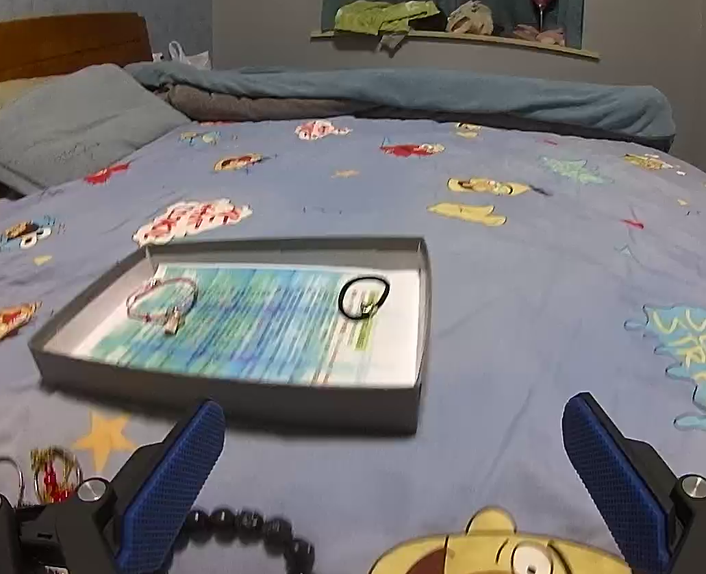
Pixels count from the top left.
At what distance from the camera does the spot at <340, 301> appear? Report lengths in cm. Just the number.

34

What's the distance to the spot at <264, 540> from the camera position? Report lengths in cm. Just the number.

18

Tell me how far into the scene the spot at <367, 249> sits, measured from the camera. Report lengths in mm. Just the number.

373

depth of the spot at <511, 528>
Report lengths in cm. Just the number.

16

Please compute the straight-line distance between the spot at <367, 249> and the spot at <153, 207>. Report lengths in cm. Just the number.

41

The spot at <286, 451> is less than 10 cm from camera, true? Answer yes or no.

No

